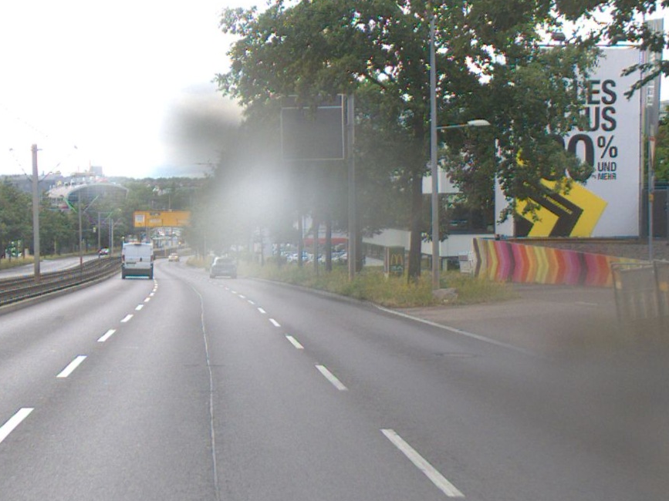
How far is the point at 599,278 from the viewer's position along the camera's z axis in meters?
38.1

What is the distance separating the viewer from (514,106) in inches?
1457

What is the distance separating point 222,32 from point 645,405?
25287 millimetres

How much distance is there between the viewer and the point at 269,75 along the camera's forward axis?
122 ft

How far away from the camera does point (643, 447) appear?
402 inches

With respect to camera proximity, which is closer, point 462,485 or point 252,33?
point 462,485

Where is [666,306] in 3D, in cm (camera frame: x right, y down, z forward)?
(420, 68, 1634)

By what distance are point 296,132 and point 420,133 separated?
9.73 m

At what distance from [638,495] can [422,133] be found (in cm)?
3169

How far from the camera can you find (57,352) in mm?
18010

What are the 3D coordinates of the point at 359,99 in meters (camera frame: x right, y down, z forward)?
(0.98, -5.80, 50.35)

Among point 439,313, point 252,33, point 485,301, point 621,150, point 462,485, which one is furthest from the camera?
point 621,150

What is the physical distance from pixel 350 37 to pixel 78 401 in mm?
26060

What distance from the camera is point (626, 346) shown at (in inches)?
670

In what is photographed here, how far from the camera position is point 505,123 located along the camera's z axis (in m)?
37.0

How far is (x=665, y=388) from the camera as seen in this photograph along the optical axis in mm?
13742

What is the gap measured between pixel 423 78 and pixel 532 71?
392 centimetres

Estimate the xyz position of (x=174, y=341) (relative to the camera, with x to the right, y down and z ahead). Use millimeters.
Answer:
(-2663, 1456, 20678)

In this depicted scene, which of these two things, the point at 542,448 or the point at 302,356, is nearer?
the point at 542,448

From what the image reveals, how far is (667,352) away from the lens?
16250 mm

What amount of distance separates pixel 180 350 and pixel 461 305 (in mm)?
14081

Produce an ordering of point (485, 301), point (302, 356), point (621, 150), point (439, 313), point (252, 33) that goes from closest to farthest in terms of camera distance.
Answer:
1. point (302, 356)
2. point (439, 313)
3. point (485, 301)
4. point (252, 33)
5. point (621, 150)
